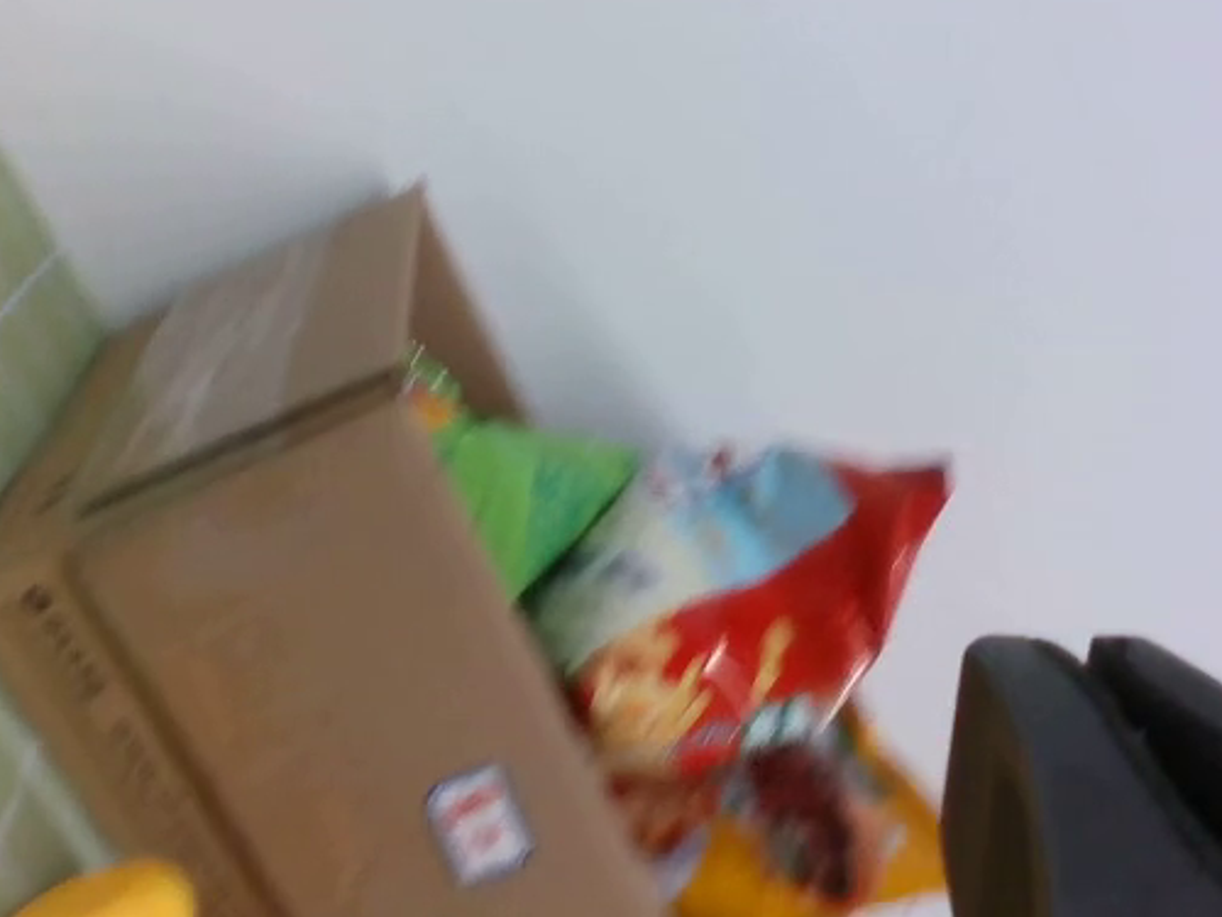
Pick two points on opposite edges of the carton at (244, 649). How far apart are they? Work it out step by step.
True size ≈ 14.6 cm
Edges: (26, 712), (494, 578)
Apparent size = √((494 − 26)² + (712 − 578)²) = 487 px
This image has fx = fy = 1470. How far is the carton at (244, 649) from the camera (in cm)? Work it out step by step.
Depth = focal length × true size / apparent size = 1470 × 14.6 / 487 = 44.1 cm
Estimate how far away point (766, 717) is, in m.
0.511
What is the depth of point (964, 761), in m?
0.111
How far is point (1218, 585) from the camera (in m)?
0.670
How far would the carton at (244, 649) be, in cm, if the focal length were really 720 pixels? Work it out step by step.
Depth = focal length × true size / apparent size = 720 × 14.6 / 487 = 21.6 cm
